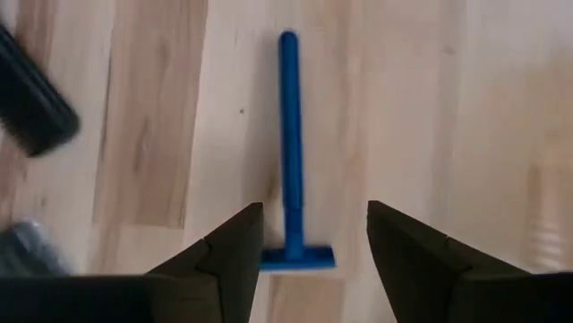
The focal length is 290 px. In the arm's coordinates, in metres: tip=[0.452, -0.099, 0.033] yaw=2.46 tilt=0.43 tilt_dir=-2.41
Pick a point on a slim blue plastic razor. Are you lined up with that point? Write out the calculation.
Slim blue plastic razor: pixel (289, 148)
Spot straight below the gripper: (308, 204)
Error right in the picture: about -0.010 m
Error up in the picture: about 0.027 m
Picture right, in the arm's axes = (cos(yaw), sin(yaw)) = (cos(2.46), sin(2.46)) = (-0.777, 0.630)
Picture up, in the arm's axes = (-sin(yaw), cos(yaw)) = (-0.630, -0.777)
Move = error right * picture right + error up * picture up = -0.010 * (-0.777, 0.630) + 0.027 * (-0.630, -0.777) = (-0.009, -0.027) m
Goal = tip + move = (0.452, -0.099) + (-0.009, -0.027) = (0.443, -0.126) m
Length of the move = sqrt((-0.009)^2 + (-0.027)^2) = 0.028 m
Lined up (within 0.02 m)? 0.028 >= 0.02, so no
